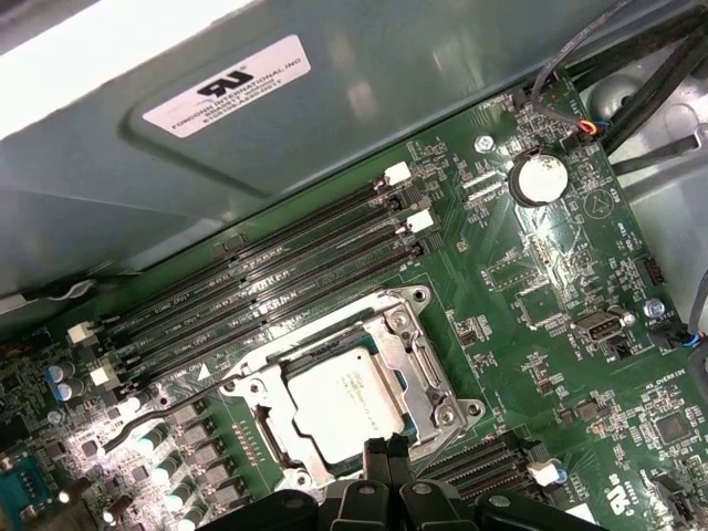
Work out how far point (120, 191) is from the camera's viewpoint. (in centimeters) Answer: Around 10.3 cm.
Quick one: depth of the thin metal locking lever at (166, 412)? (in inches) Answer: 7.7 in, roughly.
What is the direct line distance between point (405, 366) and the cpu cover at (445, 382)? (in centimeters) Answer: 1.9 cm or so.
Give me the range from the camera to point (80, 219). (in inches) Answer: I'd say 4.4 in.
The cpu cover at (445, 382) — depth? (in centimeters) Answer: Roughly 18.7 cm.
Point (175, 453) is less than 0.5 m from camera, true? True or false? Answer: true
